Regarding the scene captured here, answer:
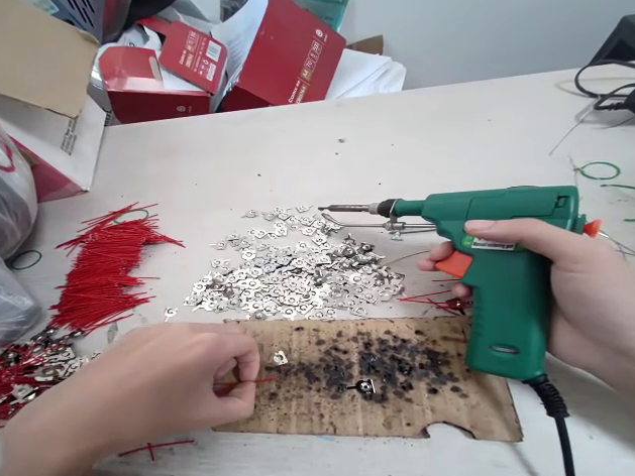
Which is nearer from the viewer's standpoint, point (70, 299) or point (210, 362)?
point (210, 362)

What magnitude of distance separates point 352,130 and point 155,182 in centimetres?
25.9

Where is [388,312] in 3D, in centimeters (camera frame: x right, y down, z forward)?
(5.8, 8.2, 26.2)

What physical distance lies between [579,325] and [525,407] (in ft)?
0.282

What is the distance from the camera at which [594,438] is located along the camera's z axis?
0.636 ft

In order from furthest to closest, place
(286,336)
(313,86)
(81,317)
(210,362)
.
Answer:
(313,86) → (81,317) → (286,336) → (210,362)

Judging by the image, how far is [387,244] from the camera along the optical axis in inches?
12.31

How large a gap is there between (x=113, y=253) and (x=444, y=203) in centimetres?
29.9

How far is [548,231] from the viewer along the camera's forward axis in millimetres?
191

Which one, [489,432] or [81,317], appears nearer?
[489,432]

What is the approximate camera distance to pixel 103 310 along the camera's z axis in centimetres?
27.4

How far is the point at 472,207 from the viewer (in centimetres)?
23.2

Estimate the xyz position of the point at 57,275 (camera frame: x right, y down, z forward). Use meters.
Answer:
(-0.276, 0.051, 0.313)

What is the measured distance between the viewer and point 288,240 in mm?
324

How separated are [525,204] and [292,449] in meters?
0.257

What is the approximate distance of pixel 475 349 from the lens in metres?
0.202

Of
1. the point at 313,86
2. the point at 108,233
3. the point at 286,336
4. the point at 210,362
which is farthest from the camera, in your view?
the point at 313,86

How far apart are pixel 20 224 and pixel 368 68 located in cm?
101.3

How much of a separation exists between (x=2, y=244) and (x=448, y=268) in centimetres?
36.4

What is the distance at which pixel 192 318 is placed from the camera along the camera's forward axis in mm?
269

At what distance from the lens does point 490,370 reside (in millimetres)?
193

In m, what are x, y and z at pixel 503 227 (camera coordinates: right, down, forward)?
(0.105, -0.006, 0.201)

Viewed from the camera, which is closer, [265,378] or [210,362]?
[210,362]
